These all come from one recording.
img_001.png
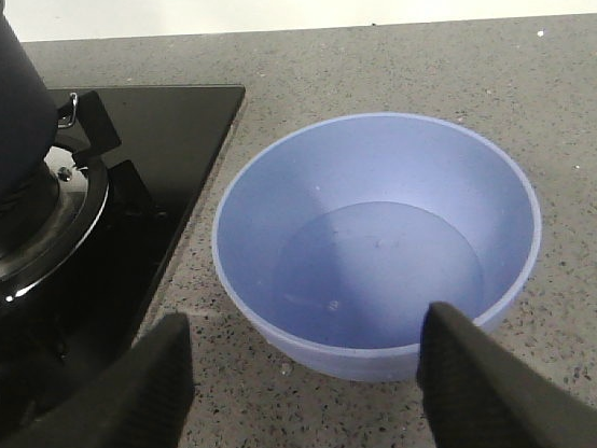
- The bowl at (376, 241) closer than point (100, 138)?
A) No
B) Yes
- B
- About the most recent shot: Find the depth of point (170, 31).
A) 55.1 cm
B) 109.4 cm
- A
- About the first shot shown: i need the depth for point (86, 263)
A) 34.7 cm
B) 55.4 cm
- A
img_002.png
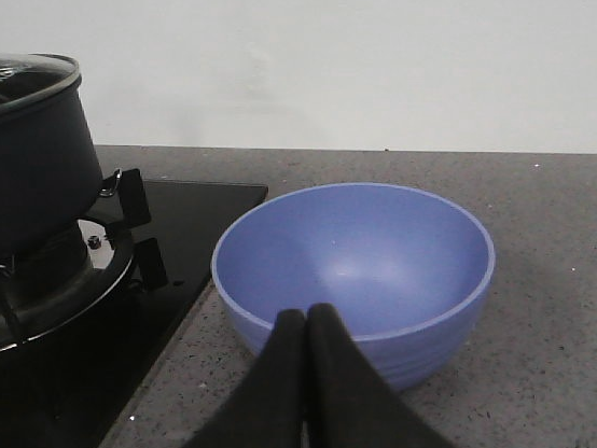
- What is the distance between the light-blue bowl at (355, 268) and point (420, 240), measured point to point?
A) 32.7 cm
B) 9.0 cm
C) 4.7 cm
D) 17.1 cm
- C
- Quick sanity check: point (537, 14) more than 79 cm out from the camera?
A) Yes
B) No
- B
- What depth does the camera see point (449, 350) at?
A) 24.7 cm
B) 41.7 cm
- A
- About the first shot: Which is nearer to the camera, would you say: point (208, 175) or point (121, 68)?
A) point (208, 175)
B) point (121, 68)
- A
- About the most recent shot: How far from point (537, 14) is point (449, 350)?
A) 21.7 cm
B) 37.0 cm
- B
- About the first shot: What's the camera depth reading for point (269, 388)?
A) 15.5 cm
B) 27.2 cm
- B
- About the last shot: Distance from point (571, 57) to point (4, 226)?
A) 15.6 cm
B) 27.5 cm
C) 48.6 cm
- C
